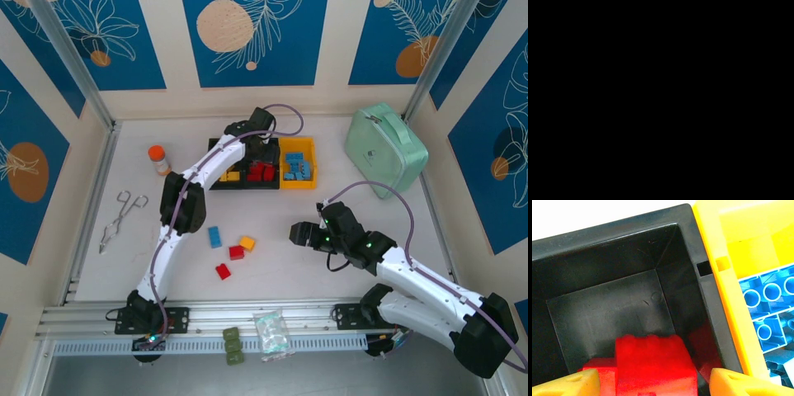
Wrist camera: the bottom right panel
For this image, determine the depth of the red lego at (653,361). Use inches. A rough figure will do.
5 in.
